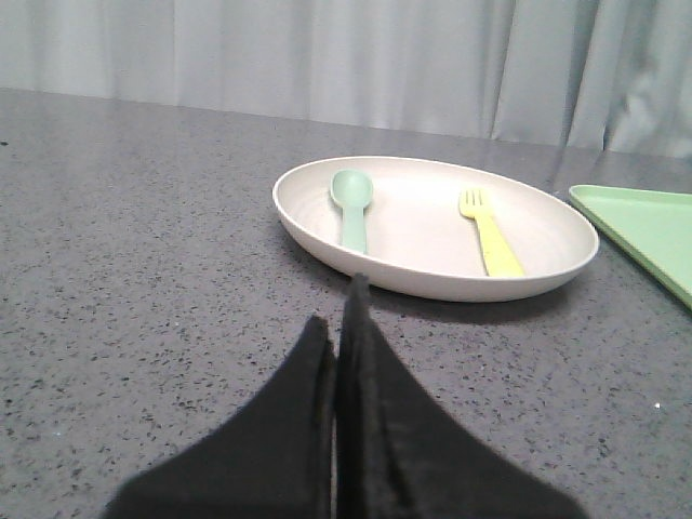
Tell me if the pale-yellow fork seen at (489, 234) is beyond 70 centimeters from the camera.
No.

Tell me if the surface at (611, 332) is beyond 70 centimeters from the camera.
No.

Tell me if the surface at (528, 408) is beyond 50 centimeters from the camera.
No.

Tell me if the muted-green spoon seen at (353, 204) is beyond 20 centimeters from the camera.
Yes.

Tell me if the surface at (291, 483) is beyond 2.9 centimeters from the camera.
Yes.

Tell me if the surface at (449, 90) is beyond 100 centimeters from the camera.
No.

